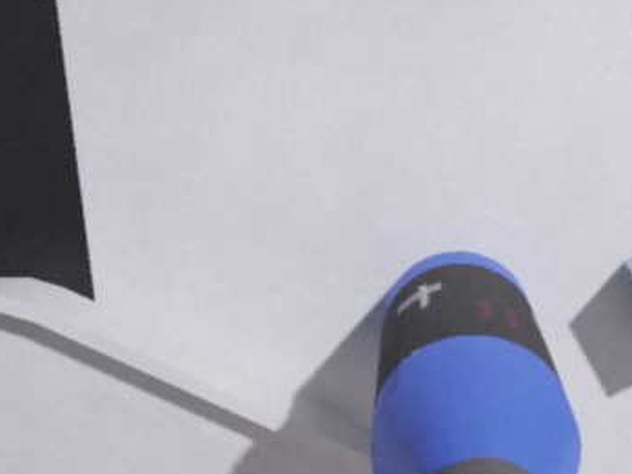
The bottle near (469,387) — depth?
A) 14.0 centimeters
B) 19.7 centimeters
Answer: B
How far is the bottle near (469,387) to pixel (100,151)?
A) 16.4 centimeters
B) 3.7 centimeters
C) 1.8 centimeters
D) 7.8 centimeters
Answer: A
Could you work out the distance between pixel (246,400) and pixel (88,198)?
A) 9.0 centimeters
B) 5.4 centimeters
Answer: A
